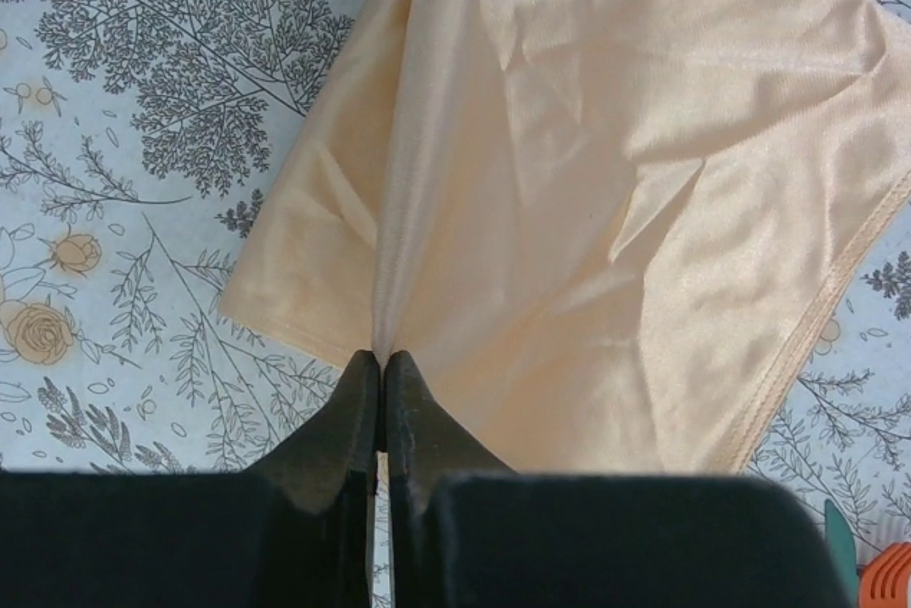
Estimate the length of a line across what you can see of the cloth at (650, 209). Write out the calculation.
Physical size ≈ 24.1 cm
Endpoints: (343, 50), (834, 305)
Apparent size = √((834 − 343)² + (305 − 50)²) = 553 px
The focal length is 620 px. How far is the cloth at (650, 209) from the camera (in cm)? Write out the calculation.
Depth = focal length × physical size / apparent size = 620 × 24.1 / 553 = 27.0 cm
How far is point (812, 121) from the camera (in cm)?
26.2
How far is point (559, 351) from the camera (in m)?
0.266
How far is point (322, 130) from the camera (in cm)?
25.5
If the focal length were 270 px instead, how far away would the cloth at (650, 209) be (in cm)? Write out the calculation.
Depth = focal length × physical size / apparent size = 270 × 24.1 / 553 = 11.8 cm
